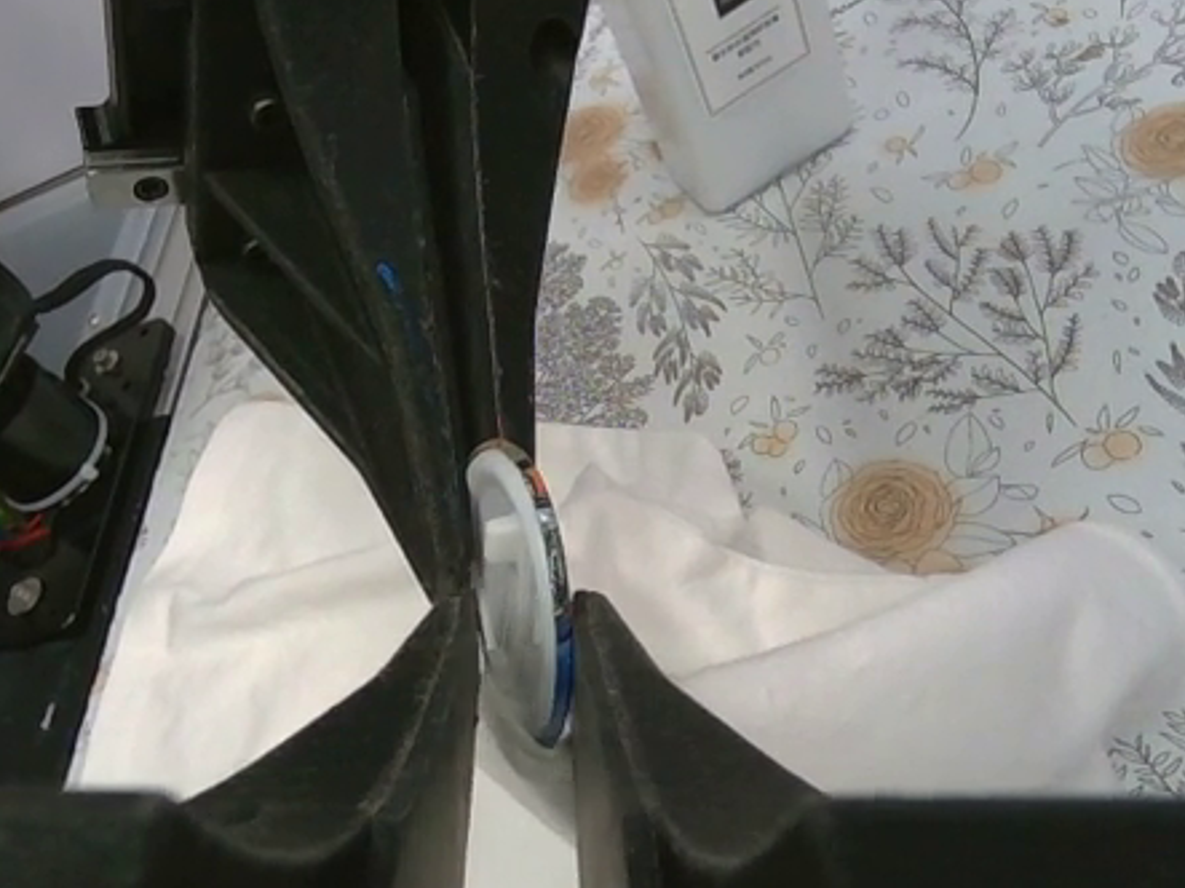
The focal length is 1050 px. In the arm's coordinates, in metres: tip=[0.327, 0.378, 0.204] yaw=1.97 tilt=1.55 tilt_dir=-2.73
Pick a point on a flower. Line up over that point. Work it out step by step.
Flower: pixel (1183, 137)
Going straight down, the gripper lands at: (523, 617)
Error right in the image ≈ 0.184 m
Error up in the image ≈ 0.257 m
Image right, in the arm's axes = (cos(yaw), sin(yaw)) = (cos(1.97), sin(1.97)) = (-0.389, 0.921)
Image up, in the arm's axes = (-sin(yaw), cos(yaw)) = (-0.921, -0.389)
Move = error right · image right + error up · image up = 0.184 · (-0.389, 0.921) + 0.257 · (-0.921, -0.389) = (-0.308, 0.069) m
New position = tip + move = (0.327, 0.378) + (-0.308, 0.069) = (0.019, 0.447) m
Length of the move = √((-0.308)² + 0.069²) = 0.316 m
Lined up already (within 0.02 m)? 0.316 ≥ 0.02, so no
